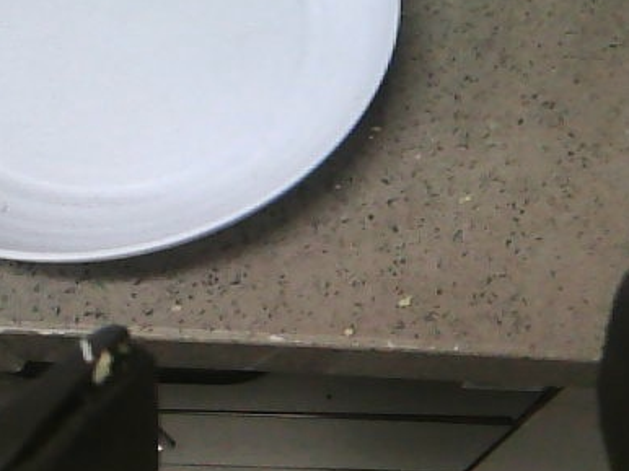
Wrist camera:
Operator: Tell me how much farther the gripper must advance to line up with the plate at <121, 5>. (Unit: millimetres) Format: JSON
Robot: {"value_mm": 241}
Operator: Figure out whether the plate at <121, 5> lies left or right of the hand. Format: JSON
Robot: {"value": "left"}
